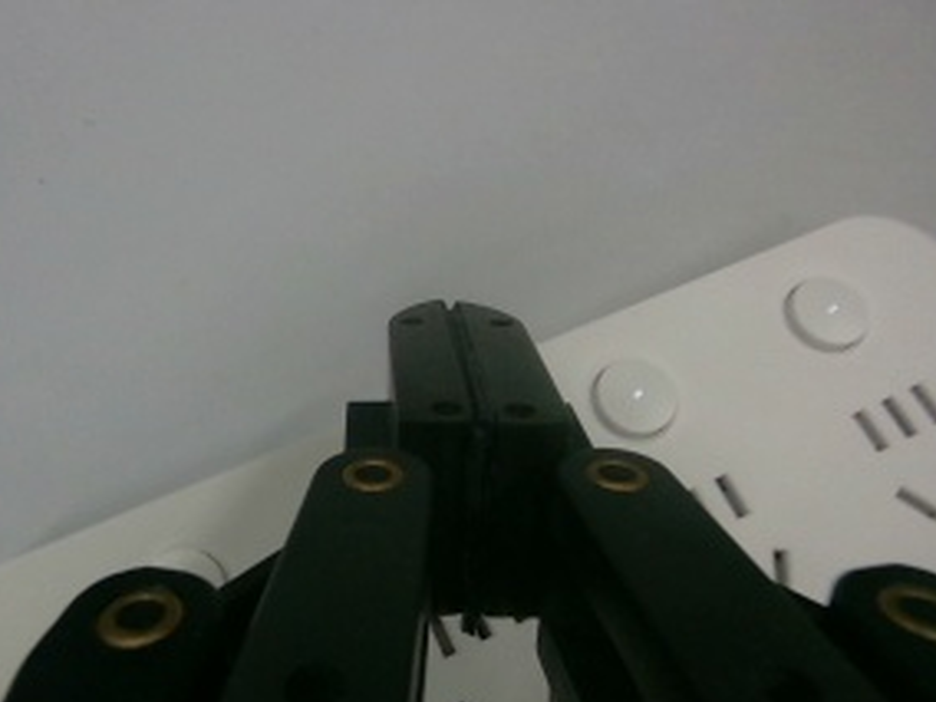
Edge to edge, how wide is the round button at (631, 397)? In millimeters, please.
Around 16 mm across.
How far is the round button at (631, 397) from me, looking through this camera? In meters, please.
The depth is 0.128 m.
